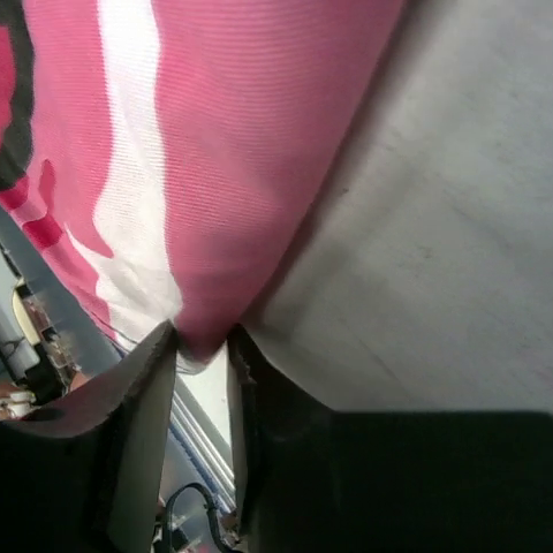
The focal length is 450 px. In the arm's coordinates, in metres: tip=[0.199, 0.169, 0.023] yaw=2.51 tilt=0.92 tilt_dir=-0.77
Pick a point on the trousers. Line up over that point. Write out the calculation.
Trousers: pixel (203, 328)
Spot straight below the gripper: (201, 333)
Error right in the image ≈ 0.010 m
Error up in the image ≈ 0.017 m
Image right, in the arm's axes = (cos(yaw), sin(yaw)) = (cos(2.51), sin(2.51)) = (-0.807, 0.590)
Image up, in the arm's axes = (-sin(yaw), cos(yaw)) = (-0.590, -0.807)
Move = error right × image right + error up × image up = 0.010 × (-0.807, 0.590) + 0.017 × (-0.590, -0.807) = (-0.018, -0.008) m
New position = tip + move = (0.199, 0.169) + (-0.018, -0.008) = (0.181, 0.161) m
Length of the move = √((-0.018)² + (-0.008)²) = 0.01970 m
Lined up to begin with (within 0.02 m)? 0.01970 < 0.02, so yes
